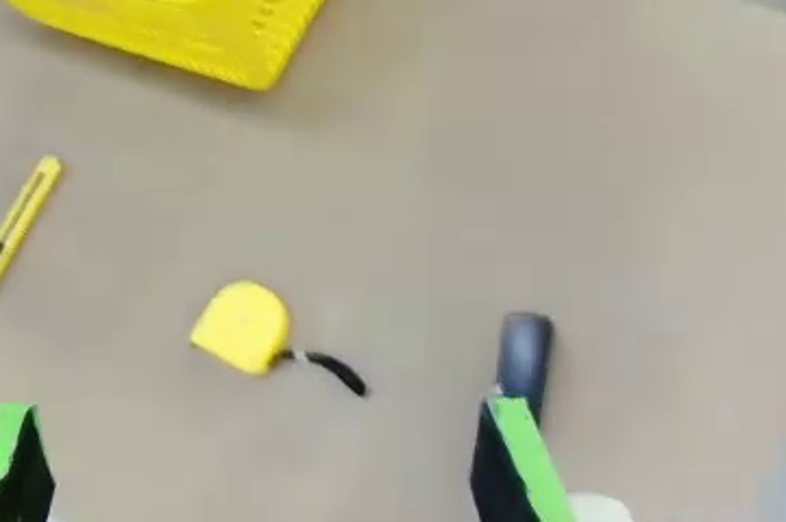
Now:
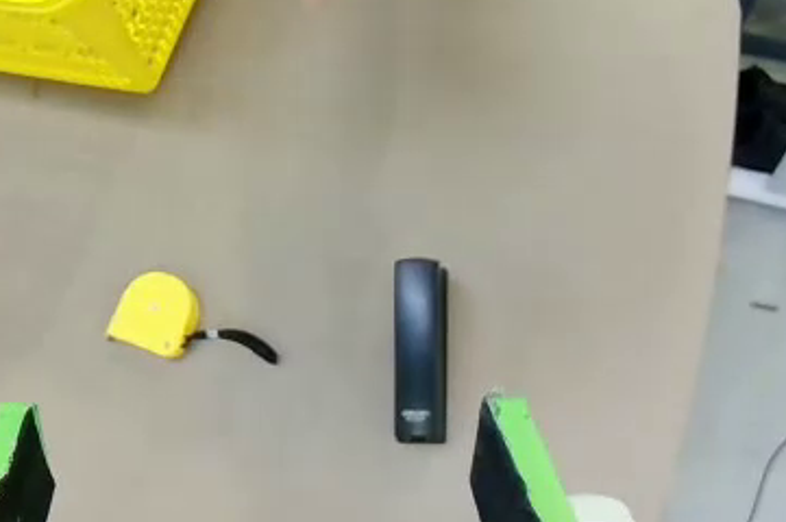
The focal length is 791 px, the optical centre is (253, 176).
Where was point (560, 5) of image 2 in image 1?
[698, 63]
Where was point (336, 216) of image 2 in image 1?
[446, 252]
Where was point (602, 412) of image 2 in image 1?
[684, 493]
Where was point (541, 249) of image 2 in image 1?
[650, 317]
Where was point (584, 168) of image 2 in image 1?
[703, 240]
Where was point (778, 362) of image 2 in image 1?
out of view
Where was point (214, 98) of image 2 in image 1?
[331, 107]
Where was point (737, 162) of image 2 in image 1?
out of view
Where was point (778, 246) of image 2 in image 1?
out of view
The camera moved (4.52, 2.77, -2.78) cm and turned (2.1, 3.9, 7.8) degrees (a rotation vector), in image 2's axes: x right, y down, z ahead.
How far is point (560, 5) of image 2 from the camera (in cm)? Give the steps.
Match in image 1: (698, 63)
Lens distortion: too large to triangulate
Depth by eye ≈ 58.6 cm
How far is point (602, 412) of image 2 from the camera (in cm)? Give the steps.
Match in image 1: (684, 493)
Lens distortion: too large to triangulate
Depth by eye ≈ 45.8 cm
